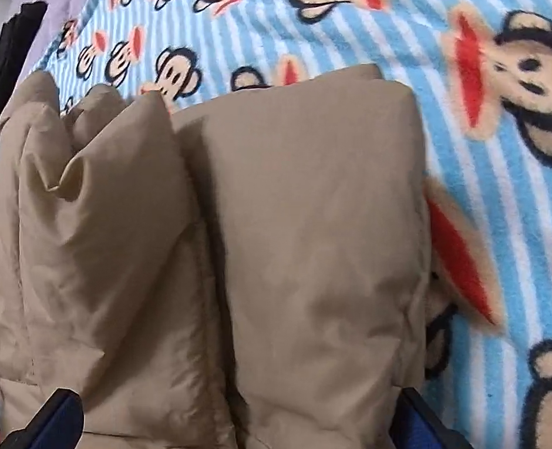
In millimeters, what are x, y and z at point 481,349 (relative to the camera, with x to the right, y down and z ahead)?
(82, 44, 119)

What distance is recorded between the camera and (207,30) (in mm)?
250

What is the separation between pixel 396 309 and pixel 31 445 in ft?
0.340

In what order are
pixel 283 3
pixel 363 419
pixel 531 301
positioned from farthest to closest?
pixel 283 3 → pixel 531 301 → pixel 363 419

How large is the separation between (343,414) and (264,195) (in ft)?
0.235

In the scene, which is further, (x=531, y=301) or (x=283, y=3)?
(x=283, y=3)

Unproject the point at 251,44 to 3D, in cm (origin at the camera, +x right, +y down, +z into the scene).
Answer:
(-1.3, -12.1, 21.9)

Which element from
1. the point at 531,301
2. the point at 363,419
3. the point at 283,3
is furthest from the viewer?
the point at 283,3

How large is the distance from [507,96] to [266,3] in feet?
0.538

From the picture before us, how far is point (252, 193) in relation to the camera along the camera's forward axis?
12.1 centimetres

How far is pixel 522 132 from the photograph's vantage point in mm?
119

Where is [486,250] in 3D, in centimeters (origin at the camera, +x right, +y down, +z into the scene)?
(8.3, 0.6, 12.4)

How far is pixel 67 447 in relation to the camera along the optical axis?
0.250ft

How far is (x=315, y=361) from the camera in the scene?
98 millimetres

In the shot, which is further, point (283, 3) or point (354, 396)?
point (283, 3)

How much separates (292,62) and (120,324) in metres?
0.168

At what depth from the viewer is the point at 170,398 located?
0.119 metres

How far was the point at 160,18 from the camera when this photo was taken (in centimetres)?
31.0

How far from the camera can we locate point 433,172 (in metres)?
0.143

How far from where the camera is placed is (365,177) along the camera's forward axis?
0.098 m

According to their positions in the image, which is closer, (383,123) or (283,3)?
(383,123)

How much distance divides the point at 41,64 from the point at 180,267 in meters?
0.574

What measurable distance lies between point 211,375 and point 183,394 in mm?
13
